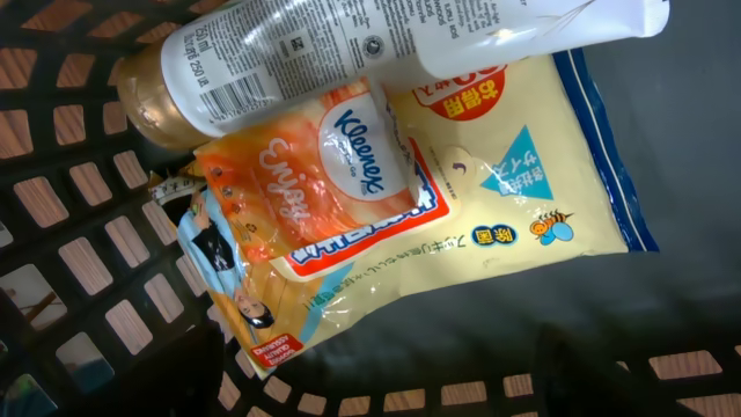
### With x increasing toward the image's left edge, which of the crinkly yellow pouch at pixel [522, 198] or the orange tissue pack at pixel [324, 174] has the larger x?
the orange tissue pack

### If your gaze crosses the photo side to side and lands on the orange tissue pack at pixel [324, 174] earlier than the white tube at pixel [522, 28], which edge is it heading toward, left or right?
right

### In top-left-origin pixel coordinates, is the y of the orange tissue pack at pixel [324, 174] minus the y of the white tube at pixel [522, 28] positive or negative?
positive

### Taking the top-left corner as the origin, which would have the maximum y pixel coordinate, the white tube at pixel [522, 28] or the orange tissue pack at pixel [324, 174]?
the orange tissue pack

